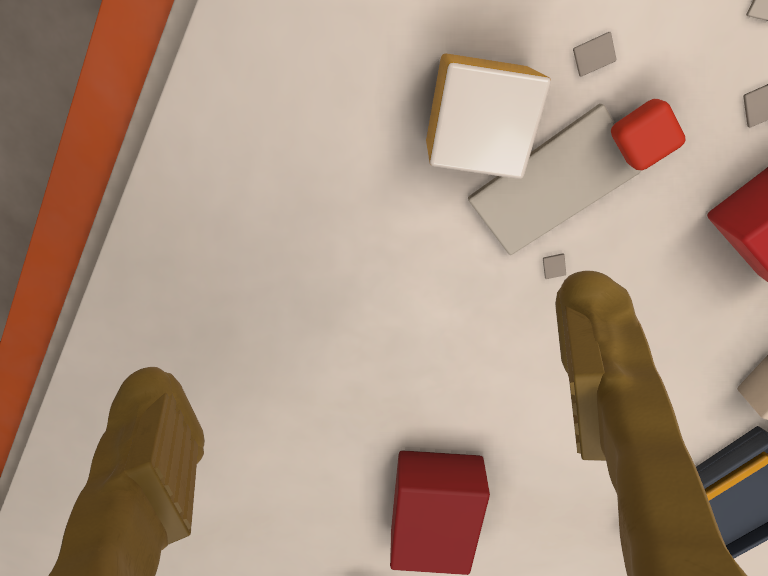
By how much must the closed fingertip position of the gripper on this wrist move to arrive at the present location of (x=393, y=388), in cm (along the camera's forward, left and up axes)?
(33.7, -1.3, -7.7)

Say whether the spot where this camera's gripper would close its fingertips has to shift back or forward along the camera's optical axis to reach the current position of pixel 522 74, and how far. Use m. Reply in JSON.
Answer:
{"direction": "forward", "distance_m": 0.139}

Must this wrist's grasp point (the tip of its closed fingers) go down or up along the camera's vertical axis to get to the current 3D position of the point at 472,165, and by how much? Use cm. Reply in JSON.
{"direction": "up", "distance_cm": 9.6}

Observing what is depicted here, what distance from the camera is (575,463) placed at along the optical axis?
51.5 centimetres

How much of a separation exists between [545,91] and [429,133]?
0.080 metres

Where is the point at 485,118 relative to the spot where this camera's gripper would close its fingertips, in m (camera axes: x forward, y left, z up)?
(0.151, -0.063, 0.120)

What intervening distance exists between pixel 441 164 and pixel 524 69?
0.075 m

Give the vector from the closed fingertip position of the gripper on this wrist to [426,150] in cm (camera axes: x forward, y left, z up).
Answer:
(22.1, -3.5, 12.1)

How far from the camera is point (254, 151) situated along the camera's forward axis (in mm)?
360

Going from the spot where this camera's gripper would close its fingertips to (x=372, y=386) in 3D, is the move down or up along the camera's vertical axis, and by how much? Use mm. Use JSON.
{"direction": "down", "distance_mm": 75}

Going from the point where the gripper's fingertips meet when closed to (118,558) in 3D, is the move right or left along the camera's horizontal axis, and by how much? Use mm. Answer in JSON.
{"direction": "left", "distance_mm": 42}

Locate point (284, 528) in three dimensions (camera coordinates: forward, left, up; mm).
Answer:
(590, 121, -292)

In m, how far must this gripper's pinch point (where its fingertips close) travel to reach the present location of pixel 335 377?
0.342

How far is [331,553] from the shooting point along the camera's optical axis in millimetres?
613

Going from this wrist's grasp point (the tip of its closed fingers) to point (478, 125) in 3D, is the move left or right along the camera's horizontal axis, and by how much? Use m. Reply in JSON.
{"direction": "right", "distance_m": 0.060}

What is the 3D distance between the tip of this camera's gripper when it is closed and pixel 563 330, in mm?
51

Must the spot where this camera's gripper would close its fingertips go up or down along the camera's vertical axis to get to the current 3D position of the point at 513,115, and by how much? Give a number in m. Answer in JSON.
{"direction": "up", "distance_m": 0.121}

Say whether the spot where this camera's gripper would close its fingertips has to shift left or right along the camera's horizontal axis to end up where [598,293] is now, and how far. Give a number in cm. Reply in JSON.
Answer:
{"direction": "right", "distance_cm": 5.4}

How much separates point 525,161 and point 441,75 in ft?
0.243

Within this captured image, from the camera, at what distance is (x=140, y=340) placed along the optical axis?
1.485 feet
